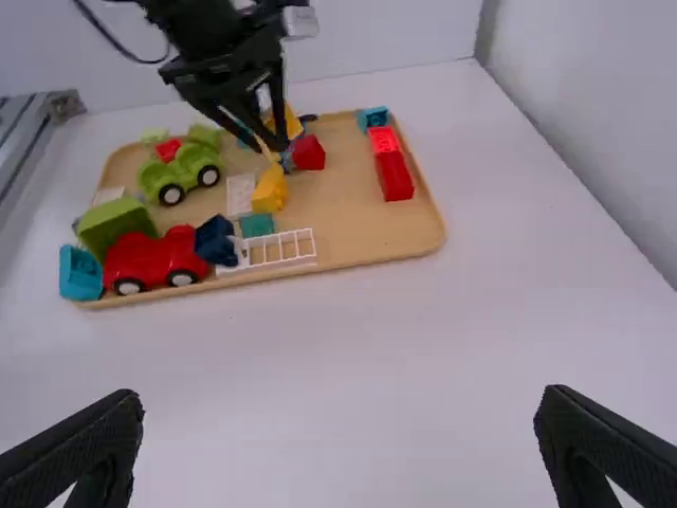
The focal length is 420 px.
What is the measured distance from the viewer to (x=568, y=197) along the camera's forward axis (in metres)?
0.454

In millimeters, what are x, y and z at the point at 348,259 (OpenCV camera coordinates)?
(8, 1, 402)

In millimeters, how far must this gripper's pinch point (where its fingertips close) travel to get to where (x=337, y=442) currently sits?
229

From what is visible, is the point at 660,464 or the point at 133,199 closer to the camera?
the point at 660,464

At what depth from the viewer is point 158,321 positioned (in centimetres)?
38.0

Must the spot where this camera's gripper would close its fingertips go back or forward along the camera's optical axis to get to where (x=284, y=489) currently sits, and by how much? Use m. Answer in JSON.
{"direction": "forward", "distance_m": 0.188}

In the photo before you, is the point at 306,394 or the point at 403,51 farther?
the point at 403,51

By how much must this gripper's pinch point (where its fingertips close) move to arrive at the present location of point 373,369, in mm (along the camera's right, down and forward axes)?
(27, 55, 241)

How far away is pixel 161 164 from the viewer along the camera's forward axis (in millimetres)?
487

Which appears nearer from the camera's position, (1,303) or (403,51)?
(1,303)

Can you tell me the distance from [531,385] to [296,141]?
1.210 ft

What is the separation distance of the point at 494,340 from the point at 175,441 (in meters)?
0.265

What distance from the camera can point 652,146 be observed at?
0.397 metres

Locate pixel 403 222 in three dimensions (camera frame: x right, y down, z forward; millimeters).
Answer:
(67, -38, 438)

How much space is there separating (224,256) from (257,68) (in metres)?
0.163

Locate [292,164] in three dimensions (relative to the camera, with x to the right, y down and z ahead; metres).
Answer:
(-0.057, -0.114, 0.501)

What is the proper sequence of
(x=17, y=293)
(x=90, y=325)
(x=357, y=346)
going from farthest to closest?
(x=17, y=293)
(x=90, y=325)
(x=357, y=346)

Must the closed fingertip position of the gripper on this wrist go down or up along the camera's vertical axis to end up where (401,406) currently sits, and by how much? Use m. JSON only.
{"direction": "down", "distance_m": 0.078}

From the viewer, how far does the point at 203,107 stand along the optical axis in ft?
1.139

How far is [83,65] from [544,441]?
0.722 meters

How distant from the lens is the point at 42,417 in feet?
1.072

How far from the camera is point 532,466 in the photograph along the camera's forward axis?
0.928 feet

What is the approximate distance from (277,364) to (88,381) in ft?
0.526

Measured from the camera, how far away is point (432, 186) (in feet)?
1.565

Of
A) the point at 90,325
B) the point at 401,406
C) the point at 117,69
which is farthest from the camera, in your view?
the point at 117,69

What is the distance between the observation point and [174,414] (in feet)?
1.057

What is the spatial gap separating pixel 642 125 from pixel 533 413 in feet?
1.006
